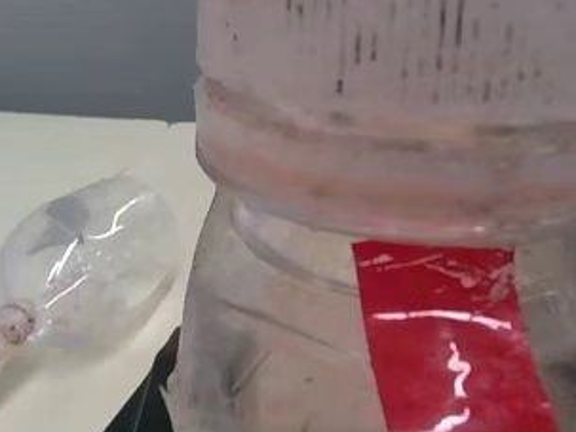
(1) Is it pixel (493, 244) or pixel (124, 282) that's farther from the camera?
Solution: Pixel (124, 282) is the farther one.
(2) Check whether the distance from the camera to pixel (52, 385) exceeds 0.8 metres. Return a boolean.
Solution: false
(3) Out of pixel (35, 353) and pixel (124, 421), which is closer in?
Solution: That would be pixel (124, 421).
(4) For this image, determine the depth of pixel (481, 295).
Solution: Close to 0.059 metres.
